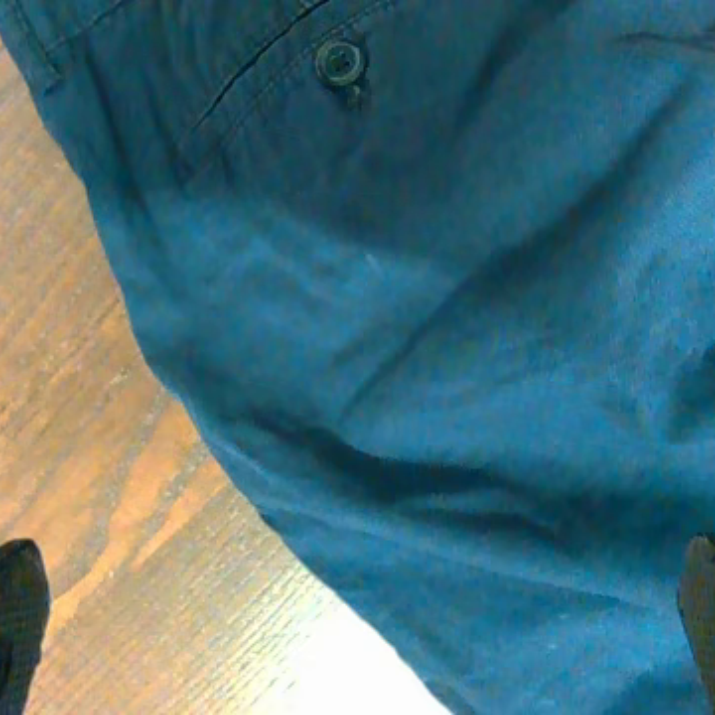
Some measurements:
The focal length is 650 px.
Euclidean distance to the navy garment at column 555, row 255 from fingertips:
5 inches
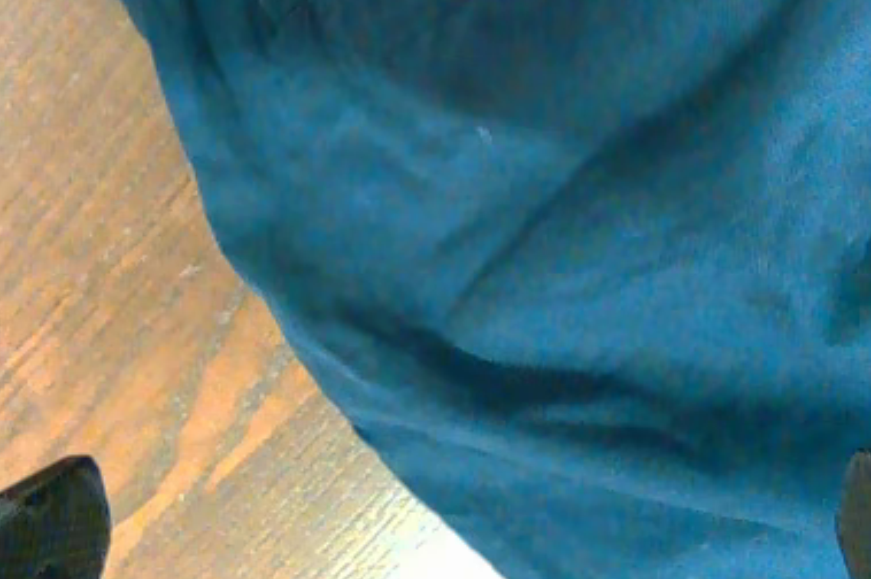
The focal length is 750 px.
Euclidean distance to the navy garment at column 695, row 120 from fingertips:
5 inches
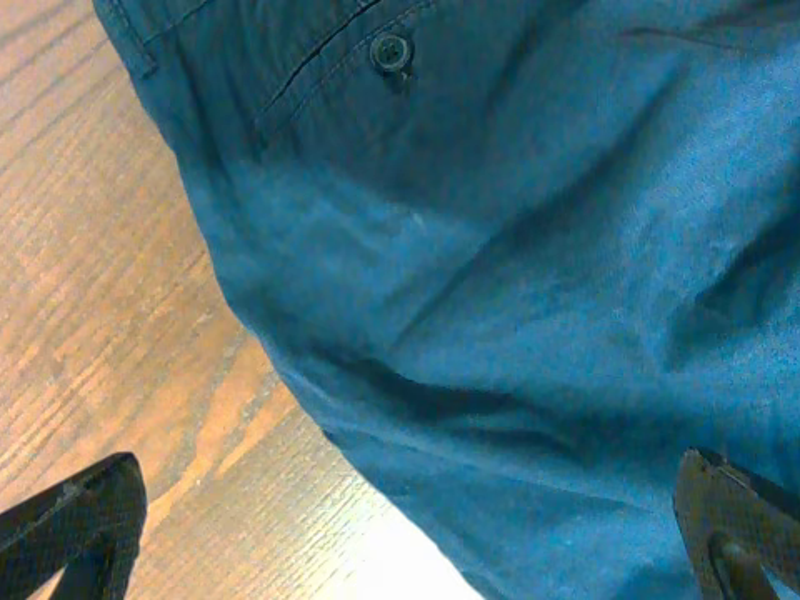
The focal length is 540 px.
Euclidean distance to the navy garment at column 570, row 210 from fingertips:
5 inches
